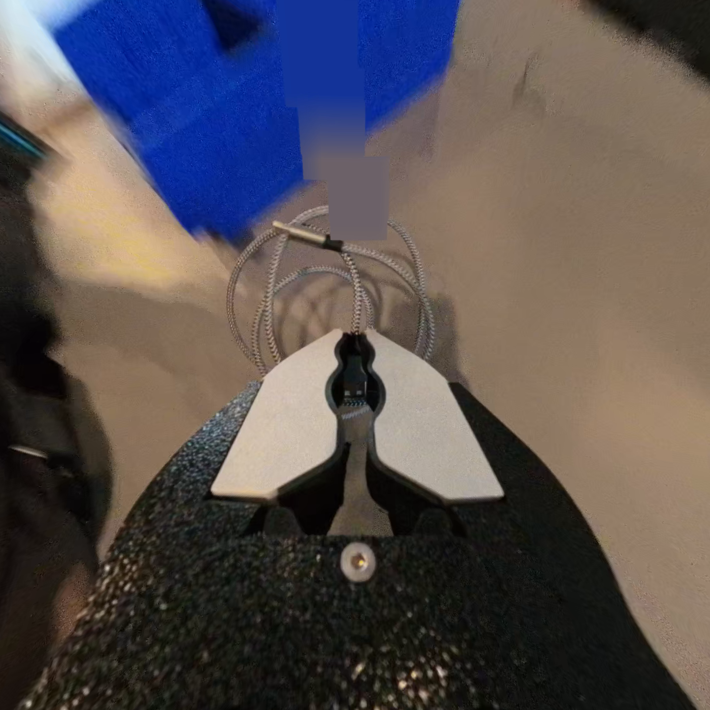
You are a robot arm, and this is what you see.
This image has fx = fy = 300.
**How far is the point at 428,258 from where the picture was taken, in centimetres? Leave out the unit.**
23.8

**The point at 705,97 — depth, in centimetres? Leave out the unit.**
23.5

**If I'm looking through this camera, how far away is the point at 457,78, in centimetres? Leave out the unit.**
28.4

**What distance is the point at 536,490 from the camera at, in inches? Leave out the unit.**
2.6

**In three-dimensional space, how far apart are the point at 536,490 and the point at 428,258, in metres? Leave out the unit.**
0.204

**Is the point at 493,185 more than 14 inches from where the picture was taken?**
no

